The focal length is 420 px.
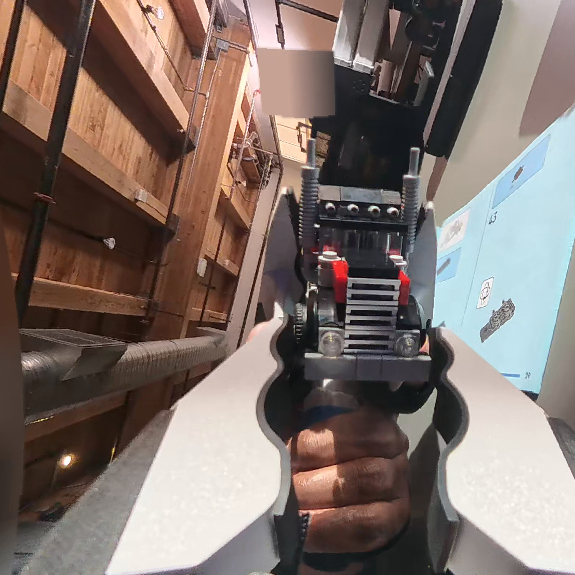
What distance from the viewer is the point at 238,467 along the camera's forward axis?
77 millimetres

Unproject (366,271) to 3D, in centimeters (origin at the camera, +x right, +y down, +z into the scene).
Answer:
(2.5, -0.4, 12.8)

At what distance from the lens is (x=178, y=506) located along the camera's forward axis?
7.0 cm

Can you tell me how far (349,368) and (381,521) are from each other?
0.09 m

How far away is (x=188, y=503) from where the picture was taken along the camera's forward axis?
2.79 inches

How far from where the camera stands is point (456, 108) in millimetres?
403

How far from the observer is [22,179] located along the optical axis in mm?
3973

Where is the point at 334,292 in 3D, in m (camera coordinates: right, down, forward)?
(0.016, 0.003, 0.139)

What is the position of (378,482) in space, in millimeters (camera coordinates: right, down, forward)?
(40, 87, 171)

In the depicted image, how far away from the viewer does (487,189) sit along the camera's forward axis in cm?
26.1

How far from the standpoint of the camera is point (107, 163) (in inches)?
180.45

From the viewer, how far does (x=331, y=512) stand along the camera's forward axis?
0.553ft

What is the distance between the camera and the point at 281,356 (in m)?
0.12
